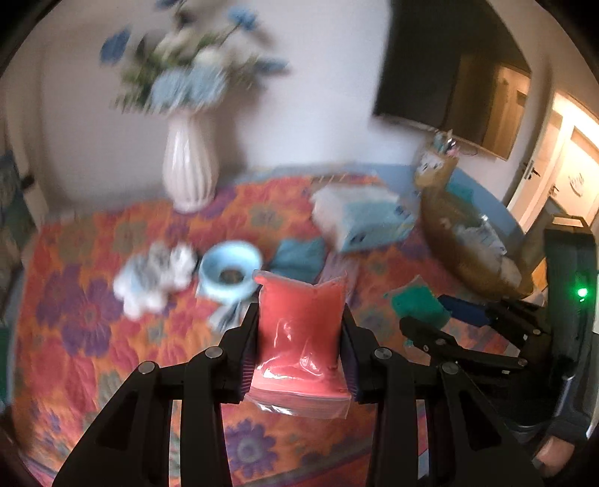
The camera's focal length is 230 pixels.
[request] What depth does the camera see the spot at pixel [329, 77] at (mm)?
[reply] 373 millimeters
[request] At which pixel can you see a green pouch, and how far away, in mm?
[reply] [419, 304], 163 millimeters
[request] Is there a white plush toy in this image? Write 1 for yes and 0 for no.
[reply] 1
